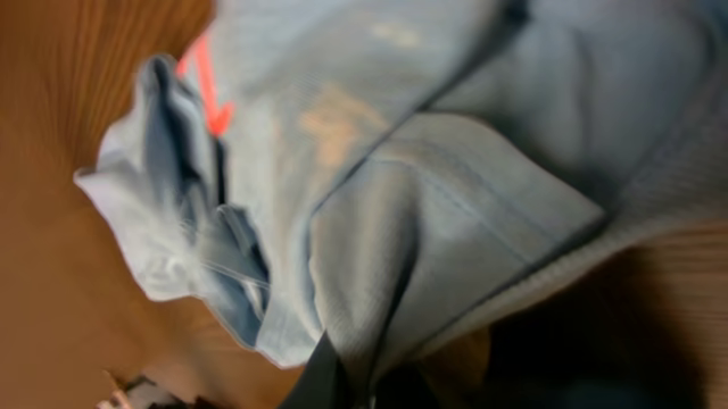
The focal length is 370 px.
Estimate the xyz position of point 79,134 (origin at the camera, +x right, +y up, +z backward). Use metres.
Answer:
(-0.288, 0.070, -0.373)

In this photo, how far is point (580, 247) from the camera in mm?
110

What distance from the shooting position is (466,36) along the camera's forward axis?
0.358 feet

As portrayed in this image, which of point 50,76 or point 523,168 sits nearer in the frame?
point 523,168

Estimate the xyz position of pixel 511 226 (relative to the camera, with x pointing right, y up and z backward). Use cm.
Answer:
(4.4, -0.7, -10.7)

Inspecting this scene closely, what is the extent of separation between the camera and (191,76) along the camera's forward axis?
0.204m

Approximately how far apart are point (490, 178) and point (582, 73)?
0.125 ft

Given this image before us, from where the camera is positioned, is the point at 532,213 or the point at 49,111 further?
the point at 49,111

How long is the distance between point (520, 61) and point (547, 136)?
2.4cm

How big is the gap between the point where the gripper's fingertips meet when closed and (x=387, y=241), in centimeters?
2.7

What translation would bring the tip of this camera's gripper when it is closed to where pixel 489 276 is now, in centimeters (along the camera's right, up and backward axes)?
(3.7, 1.4, -1.1)

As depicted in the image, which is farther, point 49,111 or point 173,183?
point 49,111

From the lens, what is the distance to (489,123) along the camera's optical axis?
0.383 ft

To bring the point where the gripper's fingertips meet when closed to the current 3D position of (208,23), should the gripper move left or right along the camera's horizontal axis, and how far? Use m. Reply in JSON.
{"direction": "left", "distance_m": 0.075}

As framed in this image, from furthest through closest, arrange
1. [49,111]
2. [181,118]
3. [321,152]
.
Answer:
[49,111]
[181,118]
[321,152]

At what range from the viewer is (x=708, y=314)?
0.112 m

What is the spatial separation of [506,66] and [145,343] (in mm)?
800

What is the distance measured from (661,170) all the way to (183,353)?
0.610 m

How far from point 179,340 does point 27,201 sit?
1.739ft

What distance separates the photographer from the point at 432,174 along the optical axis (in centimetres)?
11.1

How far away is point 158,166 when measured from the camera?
0.824 ft

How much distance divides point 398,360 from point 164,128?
232 mm

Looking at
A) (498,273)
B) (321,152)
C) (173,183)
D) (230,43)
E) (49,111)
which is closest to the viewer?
(498,273)

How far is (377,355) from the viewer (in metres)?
0.071

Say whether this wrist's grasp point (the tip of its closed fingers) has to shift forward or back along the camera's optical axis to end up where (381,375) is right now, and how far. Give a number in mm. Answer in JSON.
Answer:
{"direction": "back", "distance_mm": 31}

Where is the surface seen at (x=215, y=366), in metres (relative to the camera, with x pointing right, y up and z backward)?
(-0.185, -0.209, -0.467)

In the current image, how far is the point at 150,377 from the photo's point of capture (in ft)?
2.810
